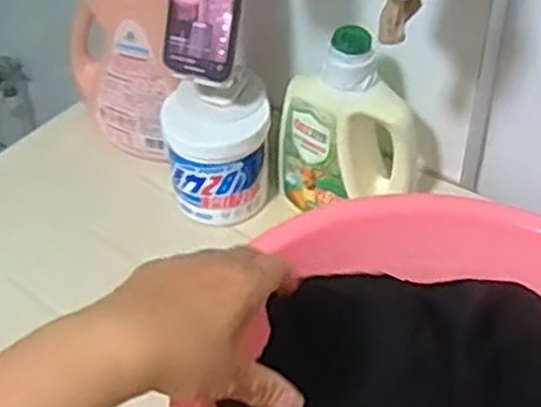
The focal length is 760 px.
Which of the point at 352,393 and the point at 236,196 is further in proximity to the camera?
the point at 236,196

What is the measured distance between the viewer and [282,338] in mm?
578

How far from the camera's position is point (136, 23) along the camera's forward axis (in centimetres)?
79.1

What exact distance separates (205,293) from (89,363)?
75 mm

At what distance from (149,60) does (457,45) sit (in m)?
0.33

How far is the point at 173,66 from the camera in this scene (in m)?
0.74

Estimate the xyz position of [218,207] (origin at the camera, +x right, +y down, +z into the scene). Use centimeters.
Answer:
(-5.6, 0.4, 81.9)

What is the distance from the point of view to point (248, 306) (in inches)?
16.50

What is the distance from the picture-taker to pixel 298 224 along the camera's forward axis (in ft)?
2.17

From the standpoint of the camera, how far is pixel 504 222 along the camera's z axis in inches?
25.46

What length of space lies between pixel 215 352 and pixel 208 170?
40.8cm

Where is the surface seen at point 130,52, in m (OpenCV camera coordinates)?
(-0.154, -0.165, 0.813)

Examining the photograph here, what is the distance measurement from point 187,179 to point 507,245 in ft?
1.09

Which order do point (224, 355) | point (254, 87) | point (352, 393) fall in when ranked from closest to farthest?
point (224, 355) → point (352, 393) → point (254, 87)

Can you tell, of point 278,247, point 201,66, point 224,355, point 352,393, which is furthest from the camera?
point 201,66

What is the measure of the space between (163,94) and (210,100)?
7.1cm

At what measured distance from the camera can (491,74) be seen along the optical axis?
0.73m

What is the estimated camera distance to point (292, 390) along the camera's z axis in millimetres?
449

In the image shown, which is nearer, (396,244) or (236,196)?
(396,244)

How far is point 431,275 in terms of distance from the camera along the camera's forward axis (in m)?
0.66

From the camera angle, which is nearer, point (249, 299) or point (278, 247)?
point (249, 299)

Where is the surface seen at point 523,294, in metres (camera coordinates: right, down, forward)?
(0.208, 0.073, 0.647)

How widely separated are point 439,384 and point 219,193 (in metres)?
0.32
